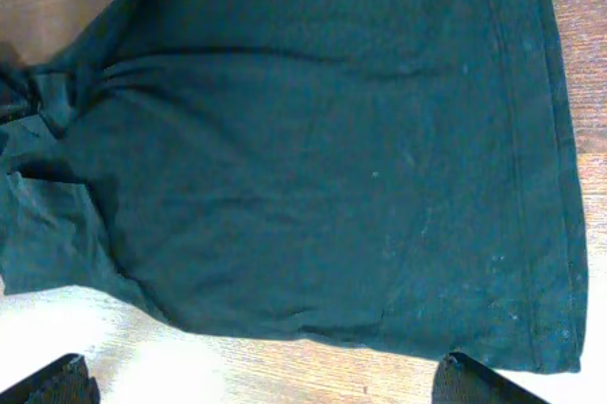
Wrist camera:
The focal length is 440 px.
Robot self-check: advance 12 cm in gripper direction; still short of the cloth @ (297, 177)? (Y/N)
Y.

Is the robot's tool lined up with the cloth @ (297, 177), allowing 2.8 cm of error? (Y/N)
N.

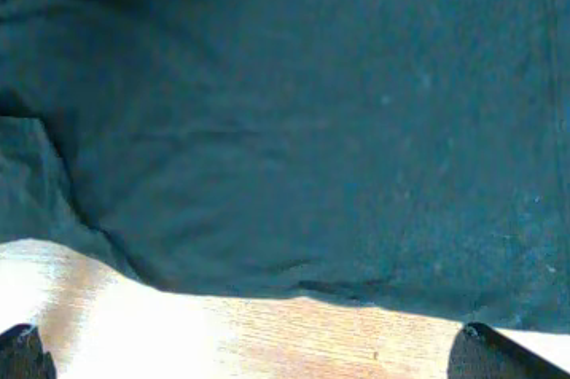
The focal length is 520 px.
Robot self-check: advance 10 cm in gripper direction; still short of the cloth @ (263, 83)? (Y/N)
Y.

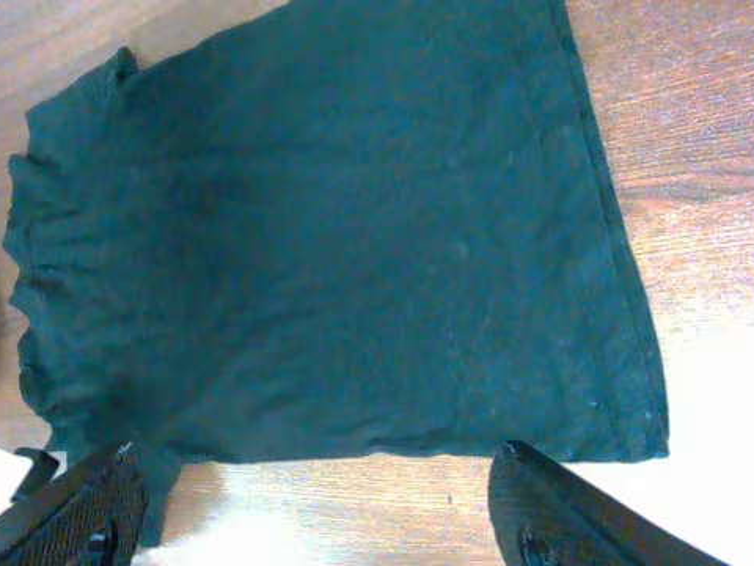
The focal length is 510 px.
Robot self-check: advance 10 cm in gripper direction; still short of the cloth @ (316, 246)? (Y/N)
Y.

